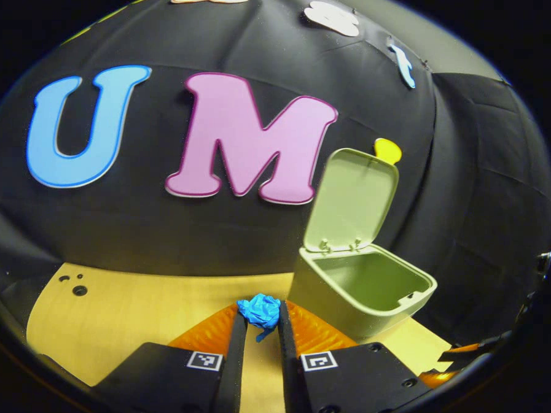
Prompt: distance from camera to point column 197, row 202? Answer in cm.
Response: 41.7

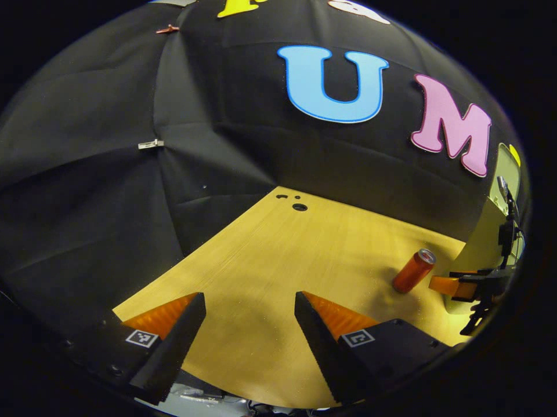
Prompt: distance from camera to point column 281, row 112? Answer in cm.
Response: 55.0

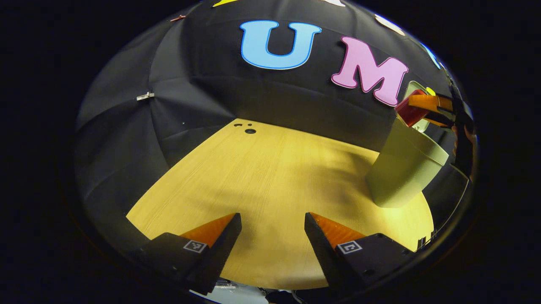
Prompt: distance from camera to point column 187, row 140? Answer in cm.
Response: 69.3

